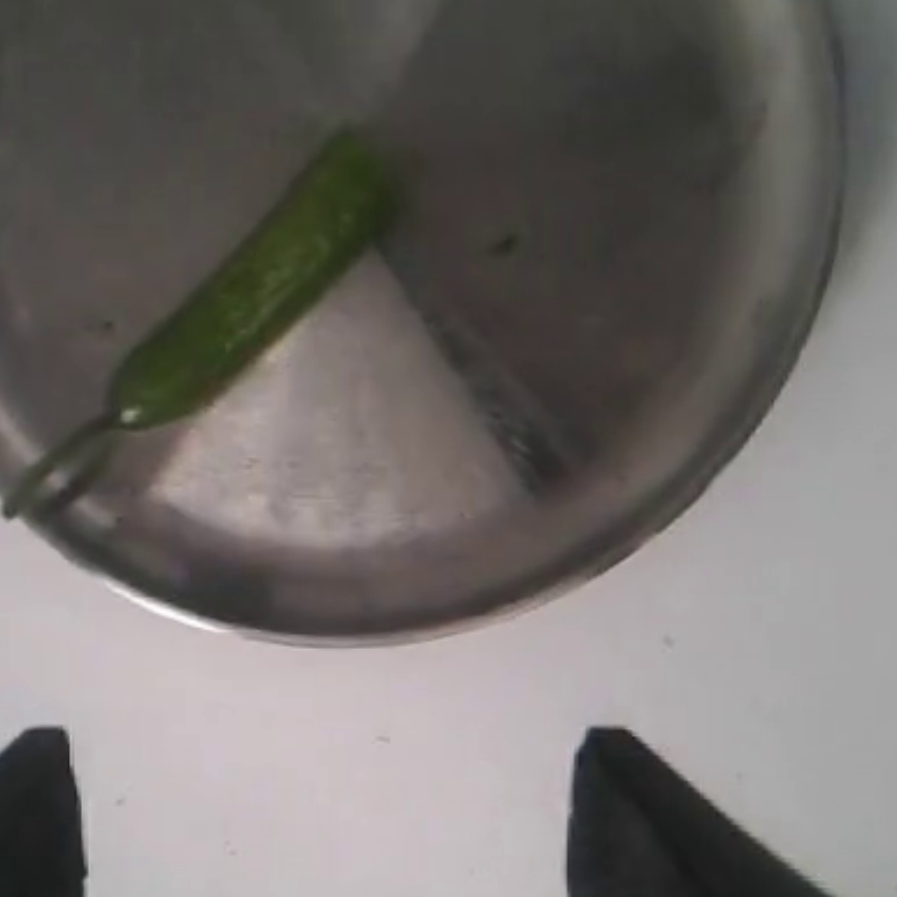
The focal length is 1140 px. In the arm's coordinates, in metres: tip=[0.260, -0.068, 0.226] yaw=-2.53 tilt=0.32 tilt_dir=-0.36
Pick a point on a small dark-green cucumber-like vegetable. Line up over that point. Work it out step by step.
Small dark-green cucumber-like vegetable: pixel (340, 207)
Spot straight below the gripper: (450, 547)
Gap right in the picture ~ -0.029 m
Gap up in the picture ~ 0.093 m
Picture right, in the arm's axes = (cos(yaw), sin(yaw)) = (cos(-2.53), sin(-2.53)) = (-0.819, -0.574)
Picture up, in the arm's axes = (-sin(yaw), cos(yaw)) = (0.574, -0.819)
Move = gap right * picture right + gap up * picture up = -0.029 * (-0.819, -0.574) + 0.093 * (0.574, -0.819) = (0.077, -0.060) m
Target = tip + move = (0.260, -0.068) + (0.077, -0.060) = (0.337, -0.128) m
Distance to move = sqrt(0.077**2 + (-0.060)**2) = 0.098 m
Lined up before the move (within 0.02 m)? 0.098 >= 0.02, so no
